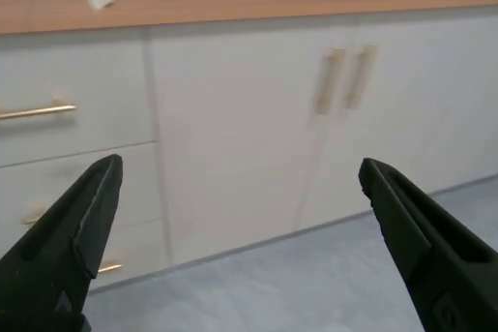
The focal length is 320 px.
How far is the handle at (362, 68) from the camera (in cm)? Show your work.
Physical size ≈ 13.8 cm
Endpoints: (348, 108), (371, 44)
Apparent size = sqrt((371 - 348)^2 + (108 - 44)^2) = 68 px
Distance from the camera = focal length * physical size / apparent size = 320 * 13.8 / 68 = 64.9 cm
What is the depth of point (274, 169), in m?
0.77
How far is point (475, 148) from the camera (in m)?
1.05
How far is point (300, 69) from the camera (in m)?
0.58
